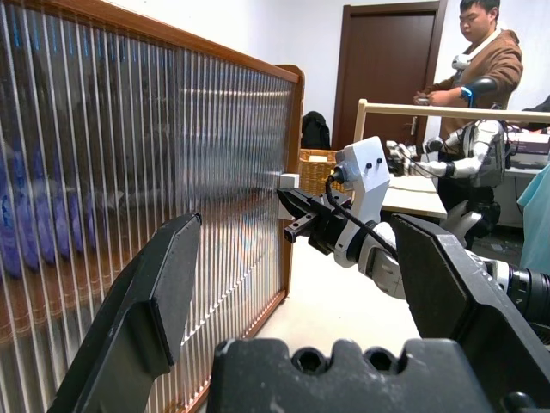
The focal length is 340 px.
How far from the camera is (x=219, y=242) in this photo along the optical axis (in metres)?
0.292

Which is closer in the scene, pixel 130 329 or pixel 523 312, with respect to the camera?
pixel 130 329

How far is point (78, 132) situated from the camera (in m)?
0.156

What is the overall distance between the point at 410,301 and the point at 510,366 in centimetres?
3.4

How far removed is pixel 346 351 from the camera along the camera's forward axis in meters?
0.063

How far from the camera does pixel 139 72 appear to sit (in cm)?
18.3

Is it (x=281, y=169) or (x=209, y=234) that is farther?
(x=281, y=169)

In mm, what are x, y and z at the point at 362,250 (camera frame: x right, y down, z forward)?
(90, 43, 357)

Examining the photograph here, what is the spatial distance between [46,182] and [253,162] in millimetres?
200

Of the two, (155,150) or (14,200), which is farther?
(155,150)

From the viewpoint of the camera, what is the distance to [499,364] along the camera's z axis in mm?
67

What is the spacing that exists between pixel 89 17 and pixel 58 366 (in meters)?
0.165

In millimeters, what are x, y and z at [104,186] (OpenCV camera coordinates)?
(-88, -12, 175)

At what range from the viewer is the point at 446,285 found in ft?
0.255

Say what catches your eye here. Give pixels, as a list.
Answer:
- person [477, 65]

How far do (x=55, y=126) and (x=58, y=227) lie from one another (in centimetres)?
4.6

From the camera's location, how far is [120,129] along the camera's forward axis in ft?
0.584

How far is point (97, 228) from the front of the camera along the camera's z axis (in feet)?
0.576
